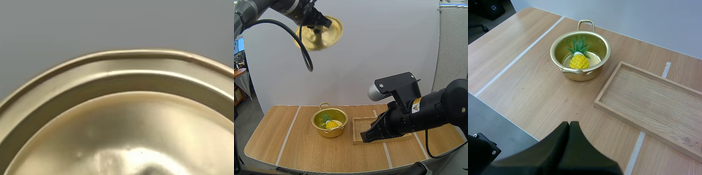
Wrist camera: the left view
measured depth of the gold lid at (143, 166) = 0.141 meters
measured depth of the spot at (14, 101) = 0.155 meters
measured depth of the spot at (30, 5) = 0.292 meters
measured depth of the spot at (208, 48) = 0.385 meters
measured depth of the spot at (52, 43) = 0.314 meters
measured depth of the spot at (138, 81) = 0.150 meters
